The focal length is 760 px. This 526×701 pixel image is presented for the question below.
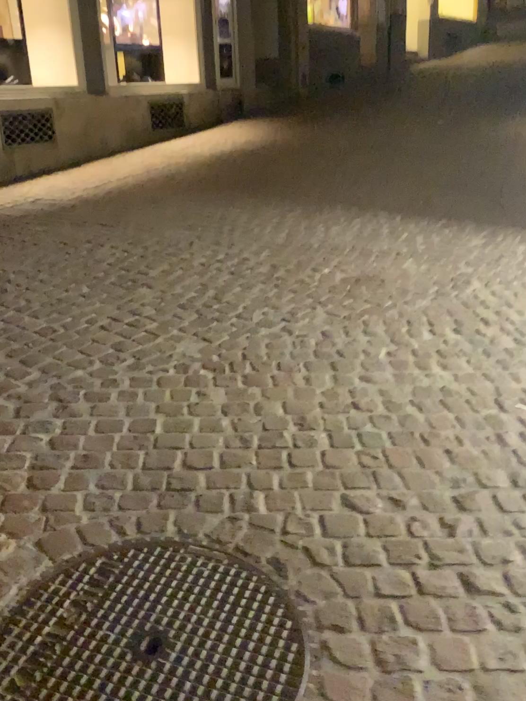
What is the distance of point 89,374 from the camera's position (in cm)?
278

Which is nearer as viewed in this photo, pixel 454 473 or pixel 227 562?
pixel 227 562

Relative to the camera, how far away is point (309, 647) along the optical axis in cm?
165

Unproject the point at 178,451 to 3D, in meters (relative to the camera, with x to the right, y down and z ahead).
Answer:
(-0.26, 0.31, 2.33)

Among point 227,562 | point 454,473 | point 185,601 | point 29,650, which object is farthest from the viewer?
point 454,473

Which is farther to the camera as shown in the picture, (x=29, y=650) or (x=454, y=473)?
(x=454, y=473)

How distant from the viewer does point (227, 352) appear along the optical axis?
2976mm

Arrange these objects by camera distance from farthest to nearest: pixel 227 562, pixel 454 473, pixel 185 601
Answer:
pixel 454 473
pixel 227 562
pixel 185 601

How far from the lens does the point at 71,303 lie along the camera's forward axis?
3461 millimetres

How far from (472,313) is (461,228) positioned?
1439 millimetres

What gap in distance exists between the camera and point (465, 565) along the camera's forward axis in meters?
1.90

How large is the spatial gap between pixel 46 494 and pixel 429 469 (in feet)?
3.68

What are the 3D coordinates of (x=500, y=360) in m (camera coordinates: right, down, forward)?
(0.93, 0.04, 2.98)

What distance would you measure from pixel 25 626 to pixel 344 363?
1605mm

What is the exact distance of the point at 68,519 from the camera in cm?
201

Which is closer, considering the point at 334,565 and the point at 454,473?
the point at 334,565

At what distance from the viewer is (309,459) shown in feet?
7.57

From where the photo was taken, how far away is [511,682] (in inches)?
62.1

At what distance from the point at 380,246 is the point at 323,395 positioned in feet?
6.20

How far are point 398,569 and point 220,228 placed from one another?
3.09 m

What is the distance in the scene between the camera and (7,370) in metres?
2.80

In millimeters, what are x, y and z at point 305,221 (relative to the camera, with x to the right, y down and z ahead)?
(270, -814, 4799)

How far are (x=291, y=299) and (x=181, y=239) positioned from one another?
45.1 inches
